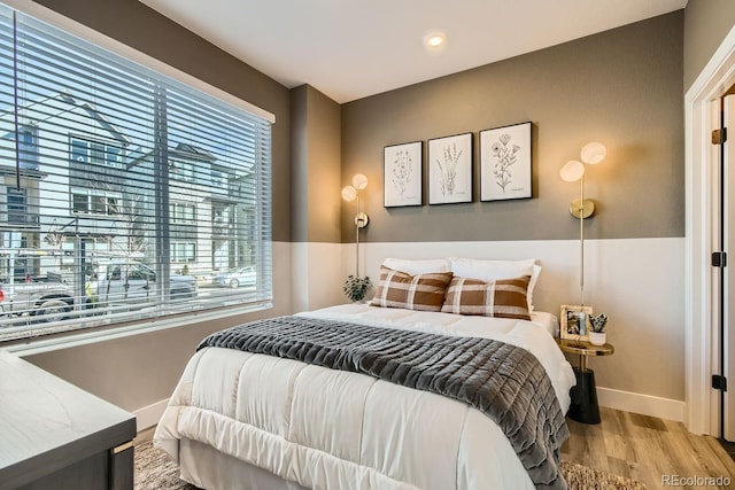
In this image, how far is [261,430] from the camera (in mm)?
1472

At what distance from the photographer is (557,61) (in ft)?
9.07

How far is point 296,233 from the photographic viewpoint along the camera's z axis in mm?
3420

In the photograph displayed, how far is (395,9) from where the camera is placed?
2.35m

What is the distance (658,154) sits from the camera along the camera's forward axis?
8.00 feet

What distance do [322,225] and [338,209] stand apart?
347mm

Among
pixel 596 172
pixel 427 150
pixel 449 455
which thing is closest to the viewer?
pixel 449 455

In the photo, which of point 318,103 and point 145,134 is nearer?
point 145,134

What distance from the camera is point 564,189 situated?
2715mm

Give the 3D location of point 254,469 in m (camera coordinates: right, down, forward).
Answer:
(-0.49, 0.97, 1.51)

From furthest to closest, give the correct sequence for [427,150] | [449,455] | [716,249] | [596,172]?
[427,150] > [596,172] > [716,249] > [449,455]

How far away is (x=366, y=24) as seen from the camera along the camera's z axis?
2.50 m

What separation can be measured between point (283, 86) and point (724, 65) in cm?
315

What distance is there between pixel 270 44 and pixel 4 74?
1620 mm

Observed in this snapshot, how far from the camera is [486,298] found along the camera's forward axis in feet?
7.97

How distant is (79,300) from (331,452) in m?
1.74

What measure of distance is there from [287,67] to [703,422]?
13.0 ft

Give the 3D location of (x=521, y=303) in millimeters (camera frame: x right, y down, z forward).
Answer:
(1036, 393, 2350)

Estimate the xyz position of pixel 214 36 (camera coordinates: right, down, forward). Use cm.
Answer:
(-116, -158, 264)

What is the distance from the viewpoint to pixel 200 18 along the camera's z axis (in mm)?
2443

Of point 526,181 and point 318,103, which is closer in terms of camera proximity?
point 526,181

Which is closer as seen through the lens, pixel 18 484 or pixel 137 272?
pixel 18 484

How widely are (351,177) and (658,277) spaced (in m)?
2.73
